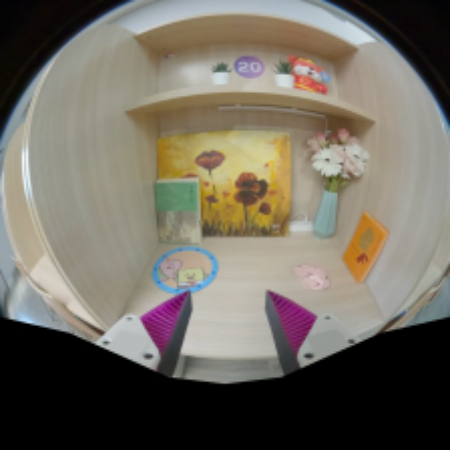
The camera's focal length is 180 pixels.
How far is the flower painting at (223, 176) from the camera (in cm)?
67.2
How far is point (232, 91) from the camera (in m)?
0.329
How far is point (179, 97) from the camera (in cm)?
34.4
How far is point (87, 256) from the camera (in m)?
0.279
